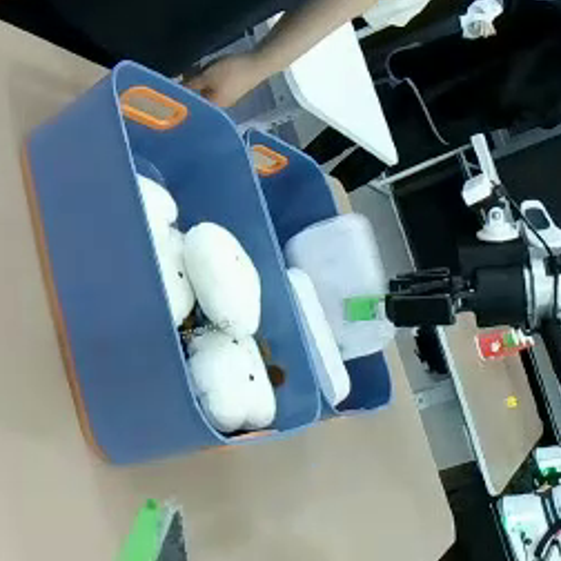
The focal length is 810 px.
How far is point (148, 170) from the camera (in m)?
0.687
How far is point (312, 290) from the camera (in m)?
0.754
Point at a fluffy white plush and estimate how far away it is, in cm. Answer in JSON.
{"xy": [223, 274], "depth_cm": 60.5}
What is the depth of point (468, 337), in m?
2.462
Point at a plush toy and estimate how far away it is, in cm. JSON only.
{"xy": [228, 372], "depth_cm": 62.2}
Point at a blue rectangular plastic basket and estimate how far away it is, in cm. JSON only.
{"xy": [128, 339], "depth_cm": 49.4}
